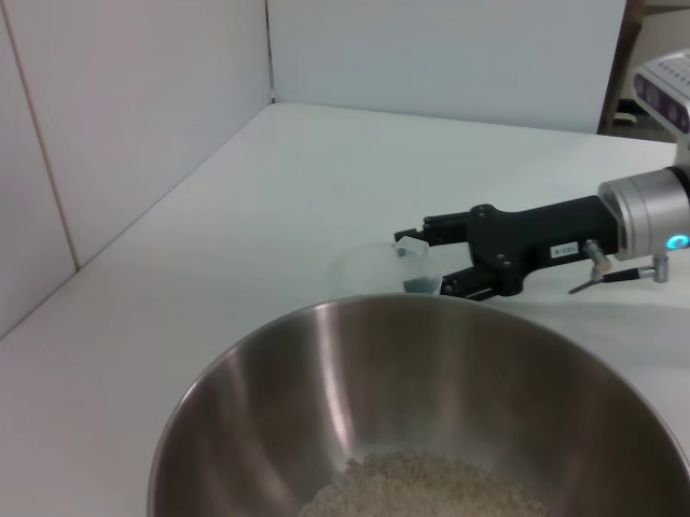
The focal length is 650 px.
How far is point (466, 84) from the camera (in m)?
0.766
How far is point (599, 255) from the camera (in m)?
0.431
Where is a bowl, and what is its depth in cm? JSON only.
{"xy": [341, 381], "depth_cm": 37.1}
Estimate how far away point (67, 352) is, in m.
0.460
